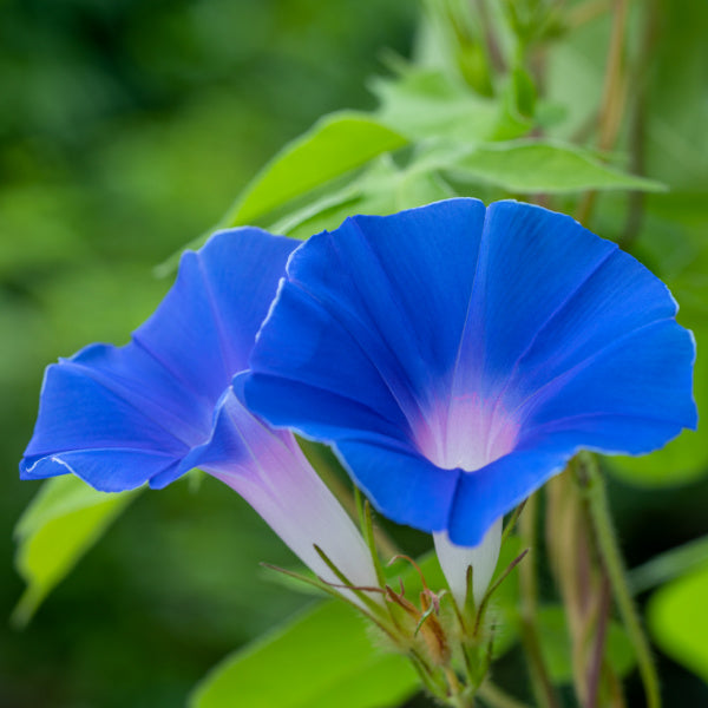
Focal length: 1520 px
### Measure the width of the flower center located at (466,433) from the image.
1.4 centimetres.

